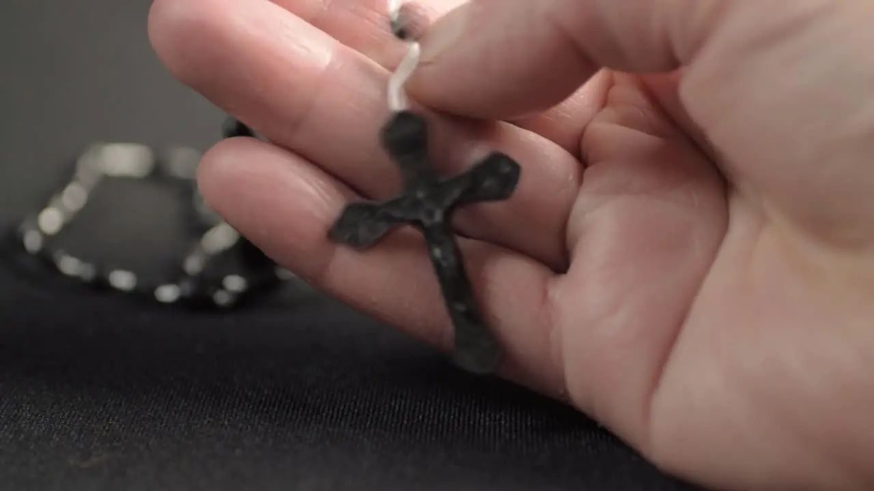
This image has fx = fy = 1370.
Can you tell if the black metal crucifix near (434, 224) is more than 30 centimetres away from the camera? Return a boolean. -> false
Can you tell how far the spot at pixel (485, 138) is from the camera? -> The spot at pixel (485, 138) sits about 20.8 centimetres away.
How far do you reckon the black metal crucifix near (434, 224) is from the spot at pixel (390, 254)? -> Looks like 1.1 centimetres.
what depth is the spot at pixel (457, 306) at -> It's 19.7 centimetres away.
